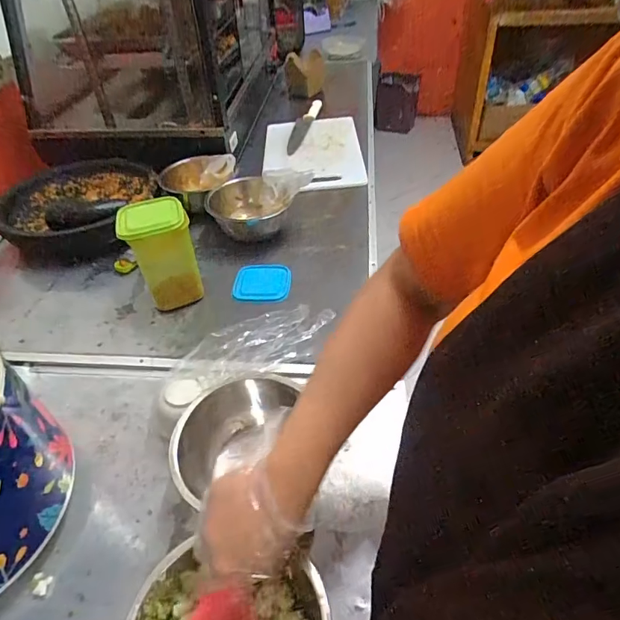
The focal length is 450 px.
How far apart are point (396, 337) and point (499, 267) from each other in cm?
13.6

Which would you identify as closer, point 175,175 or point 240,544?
point 240,544

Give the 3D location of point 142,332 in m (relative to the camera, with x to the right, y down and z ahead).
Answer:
(-0.264, 0.036, 0.712)

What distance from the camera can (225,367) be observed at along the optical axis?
1.820 ft

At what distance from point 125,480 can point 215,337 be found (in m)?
0.21

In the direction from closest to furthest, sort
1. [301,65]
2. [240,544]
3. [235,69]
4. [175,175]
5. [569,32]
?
[240,544]
[175,175]
[235,69]
[301,65]
[569,32]

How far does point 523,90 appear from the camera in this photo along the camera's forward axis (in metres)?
2.32

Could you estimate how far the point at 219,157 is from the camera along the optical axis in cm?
95.5

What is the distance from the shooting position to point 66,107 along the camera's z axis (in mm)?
1195

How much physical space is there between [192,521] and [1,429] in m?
0.22

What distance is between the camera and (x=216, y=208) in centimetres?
92.3

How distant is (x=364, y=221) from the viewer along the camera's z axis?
895mm

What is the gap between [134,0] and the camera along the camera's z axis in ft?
3.22

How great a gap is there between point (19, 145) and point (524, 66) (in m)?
2.26

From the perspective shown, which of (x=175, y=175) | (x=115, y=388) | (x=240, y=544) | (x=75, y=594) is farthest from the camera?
(x=175, y=175)

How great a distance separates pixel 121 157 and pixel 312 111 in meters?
0.55

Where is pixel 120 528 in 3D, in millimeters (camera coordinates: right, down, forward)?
(-218, 251, 519)

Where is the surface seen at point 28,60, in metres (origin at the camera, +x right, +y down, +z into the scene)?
(-0.664, -0.588, 1.062)

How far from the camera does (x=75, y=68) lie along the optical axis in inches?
41.85

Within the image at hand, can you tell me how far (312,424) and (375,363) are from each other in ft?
0.24

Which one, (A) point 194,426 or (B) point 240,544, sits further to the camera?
(A) point 194,426

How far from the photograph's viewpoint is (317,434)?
0.37 metres

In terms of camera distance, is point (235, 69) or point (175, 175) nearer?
point (175, 175)
